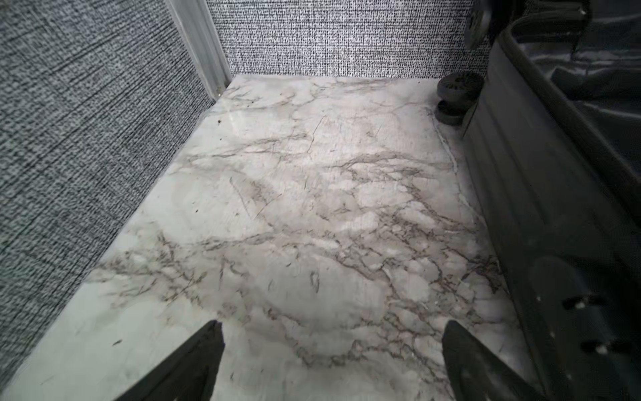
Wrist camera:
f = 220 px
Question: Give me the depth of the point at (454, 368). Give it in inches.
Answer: Looks like 2.7 inches.

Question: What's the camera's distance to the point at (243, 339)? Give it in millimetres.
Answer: Somewhere near 165 millimetres.

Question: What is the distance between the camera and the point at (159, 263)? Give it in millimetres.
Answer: Depth: 202 millimetres.

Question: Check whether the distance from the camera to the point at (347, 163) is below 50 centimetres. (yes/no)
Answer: yes

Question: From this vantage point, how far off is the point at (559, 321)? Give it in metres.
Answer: Roughly 0.107 metres from the viewpoint.

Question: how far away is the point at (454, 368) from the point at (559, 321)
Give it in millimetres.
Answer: Around 81 millimetres.

